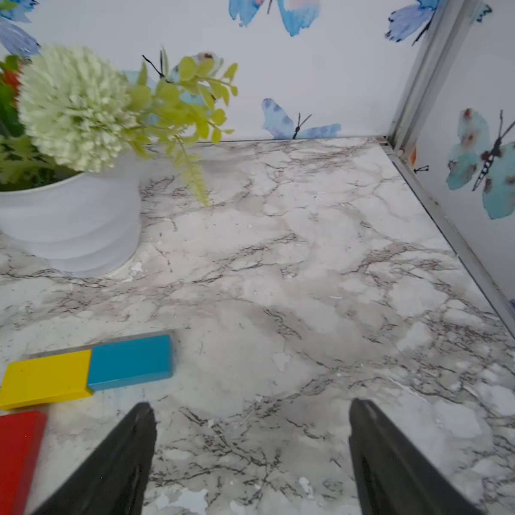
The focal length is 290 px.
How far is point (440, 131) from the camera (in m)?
0.415
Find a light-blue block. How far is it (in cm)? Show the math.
Pixel: (133, 362)
Edge pixels: (89, 369), (172, 356)
Size in pixels = sqrt((172 - 89)**2 + (369 - 356)**2) = 84 px
True size ~ 6.2 cm
Distance = focal length * true size / size in pixels = 290 * 6.2 / 84 = 21.4 cm
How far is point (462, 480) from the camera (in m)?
0.198
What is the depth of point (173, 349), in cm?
24.5
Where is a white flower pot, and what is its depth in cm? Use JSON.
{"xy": [73, 222], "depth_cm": 21.5}
